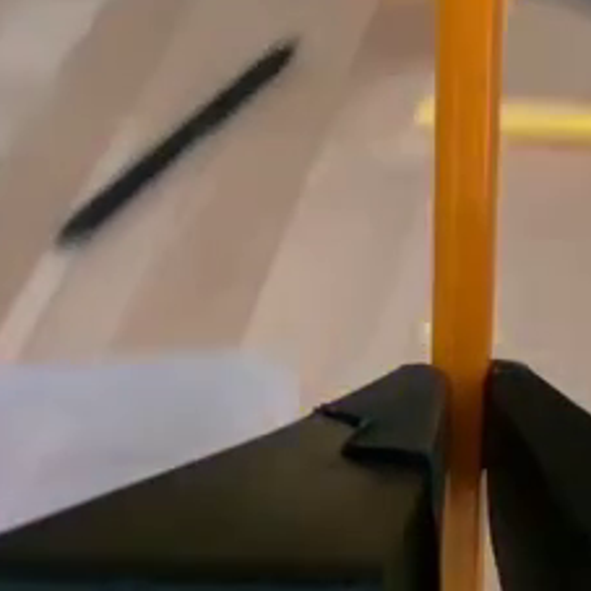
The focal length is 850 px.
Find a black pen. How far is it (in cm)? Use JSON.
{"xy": [95, 212], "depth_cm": 34.7}
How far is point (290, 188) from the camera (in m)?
0.352
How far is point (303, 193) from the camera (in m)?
0.350
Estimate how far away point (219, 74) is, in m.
0.398
